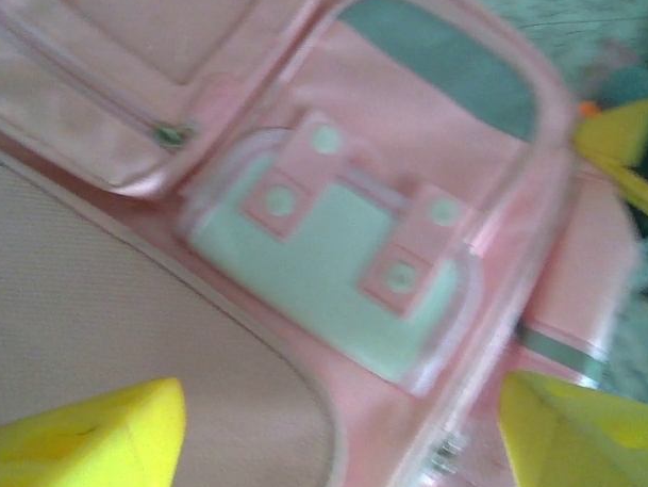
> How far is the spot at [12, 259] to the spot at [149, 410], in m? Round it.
0.11 meters
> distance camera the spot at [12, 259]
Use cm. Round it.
15 centimeters
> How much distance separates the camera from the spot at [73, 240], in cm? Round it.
16 centimeters
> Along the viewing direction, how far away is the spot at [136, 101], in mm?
177 millimeters
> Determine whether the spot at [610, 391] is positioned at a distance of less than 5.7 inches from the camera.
No
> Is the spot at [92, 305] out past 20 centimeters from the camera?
No
